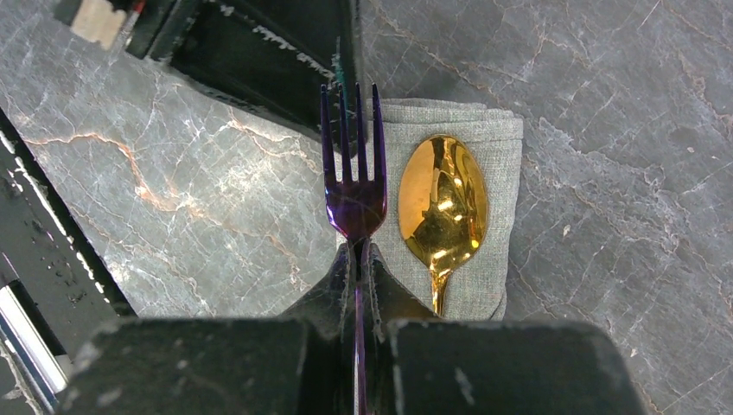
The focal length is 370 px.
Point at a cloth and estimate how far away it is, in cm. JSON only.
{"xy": [416, 118], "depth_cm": 17.1}
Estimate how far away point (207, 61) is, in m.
0.108
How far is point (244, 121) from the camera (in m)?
0.207
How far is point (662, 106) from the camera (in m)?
0.191
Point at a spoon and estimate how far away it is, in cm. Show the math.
Position in the image: (441, 199)
Opposite edges: (399, 225), (487, 225)
Size in pixels = 487 − 399 = 88 px
Actual size ≈ 4.0 cm
Distance from the camera = focal length × actual size / size in pixels = 370 × 4.0 / 88 = 16.8 cm
